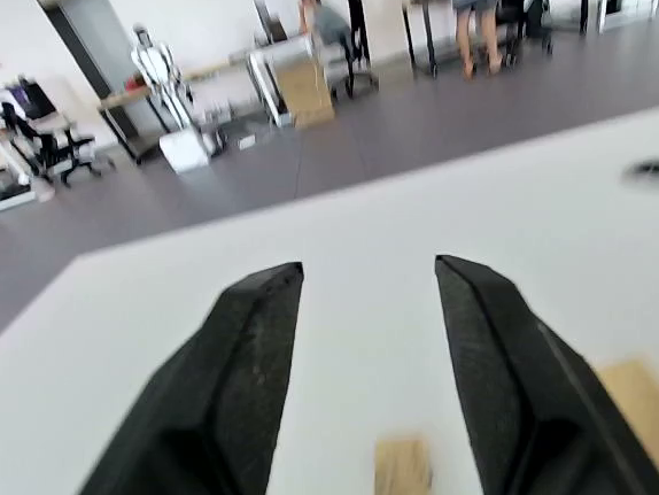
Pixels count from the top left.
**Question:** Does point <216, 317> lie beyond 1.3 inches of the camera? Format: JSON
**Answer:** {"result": true}

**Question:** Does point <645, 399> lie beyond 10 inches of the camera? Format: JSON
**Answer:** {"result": false}

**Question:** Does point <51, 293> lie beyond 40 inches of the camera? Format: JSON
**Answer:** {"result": false}

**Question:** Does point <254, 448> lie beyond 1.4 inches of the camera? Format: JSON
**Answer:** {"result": true}

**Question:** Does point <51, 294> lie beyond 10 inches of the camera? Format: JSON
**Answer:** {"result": true}

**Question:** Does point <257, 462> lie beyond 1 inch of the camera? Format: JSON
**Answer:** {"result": true}

